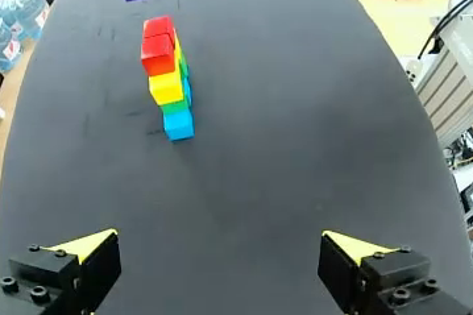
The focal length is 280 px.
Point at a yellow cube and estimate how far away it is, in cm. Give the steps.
Position in the image: (166, 87)
Opposite edges: (150, 85), (181, 80)
Apparent size = √((181 - 150)² + (85 - 80)²) = 31 px
Actual size ≈ 3.3 cm
Depth = focal length · actual size / apparent size = 280 · 3.3 / 31 = 29.8 cm
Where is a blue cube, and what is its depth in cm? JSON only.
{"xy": [177, 121], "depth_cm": 32.9}
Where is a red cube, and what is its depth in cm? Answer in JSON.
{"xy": [157, 49], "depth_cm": 26.9}
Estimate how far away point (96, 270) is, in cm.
8.0
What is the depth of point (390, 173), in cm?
29.3
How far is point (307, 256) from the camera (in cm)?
26.7
